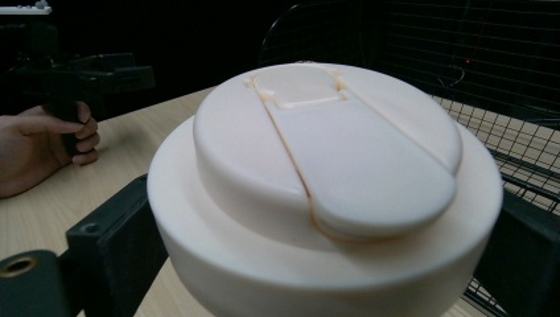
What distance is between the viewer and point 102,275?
6.1 cm

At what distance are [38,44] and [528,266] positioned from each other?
394 mm

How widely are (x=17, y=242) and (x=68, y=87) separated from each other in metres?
0.16

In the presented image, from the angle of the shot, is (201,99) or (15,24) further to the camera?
(201,99)

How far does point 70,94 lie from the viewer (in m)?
0.30

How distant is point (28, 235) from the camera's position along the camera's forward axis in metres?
0.27

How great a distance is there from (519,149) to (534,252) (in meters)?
0.38

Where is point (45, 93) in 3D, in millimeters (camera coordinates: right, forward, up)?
(-240, 292, 67)

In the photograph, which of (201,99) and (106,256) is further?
(201,99)

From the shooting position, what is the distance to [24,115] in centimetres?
30.0

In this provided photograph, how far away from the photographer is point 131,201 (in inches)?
2.83

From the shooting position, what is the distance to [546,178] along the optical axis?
0.31 m

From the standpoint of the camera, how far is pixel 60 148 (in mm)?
349

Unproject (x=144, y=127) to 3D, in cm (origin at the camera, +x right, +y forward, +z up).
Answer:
(-21.0, 44.6, 4.8)

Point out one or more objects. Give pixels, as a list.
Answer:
- lid (322, 178)

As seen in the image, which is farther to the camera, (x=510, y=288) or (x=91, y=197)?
(x=91, y=197)

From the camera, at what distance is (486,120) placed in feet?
1.35

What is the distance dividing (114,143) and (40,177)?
9.7 centimetres
